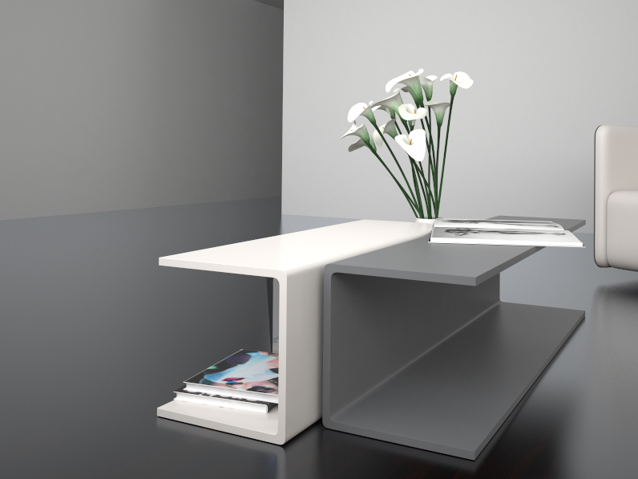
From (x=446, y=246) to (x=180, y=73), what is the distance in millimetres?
5741

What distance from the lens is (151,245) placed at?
13.2 ft

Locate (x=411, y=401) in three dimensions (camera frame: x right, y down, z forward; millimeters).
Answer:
(191, 329, 1509)

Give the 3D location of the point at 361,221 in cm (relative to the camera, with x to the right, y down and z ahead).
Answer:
(13, -6, 222)

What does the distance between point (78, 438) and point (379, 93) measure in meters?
4.50

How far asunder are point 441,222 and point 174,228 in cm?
319

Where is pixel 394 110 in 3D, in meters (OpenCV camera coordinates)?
(0.25, -0.43, 2.31)

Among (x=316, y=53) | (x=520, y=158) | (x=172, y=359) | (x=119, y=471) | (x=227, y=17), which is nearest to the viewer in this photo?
(x=119, y=471)

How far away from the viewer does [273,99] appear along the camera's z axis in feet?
27.1

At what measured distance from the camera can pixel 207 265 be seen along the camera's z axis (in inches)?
54.0

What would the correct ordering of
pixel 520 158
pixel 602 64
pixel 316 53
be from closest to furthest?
pixel 602 64
pixel 520 158
pixel 316 53

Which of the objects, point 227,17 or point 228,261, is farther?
point 227,17

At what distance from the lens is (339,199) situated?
578 centimetres

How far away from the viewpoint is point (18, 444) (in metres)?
1.33

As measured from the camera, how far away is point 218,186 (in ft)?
24.7

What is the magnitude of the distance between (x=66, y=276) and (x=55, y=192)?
299 cm

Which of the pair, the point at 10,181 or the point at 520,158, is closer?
the point at 520,158

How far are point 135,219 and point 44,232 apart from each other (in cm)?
98

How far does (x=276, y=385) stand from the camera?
150 centimetres

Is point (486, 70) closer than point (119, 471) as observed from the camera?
No

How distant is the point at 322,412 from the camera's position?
4.62ft

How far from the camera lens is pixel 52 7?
18.1 ft

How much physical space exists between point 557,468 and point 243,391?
1.98ft
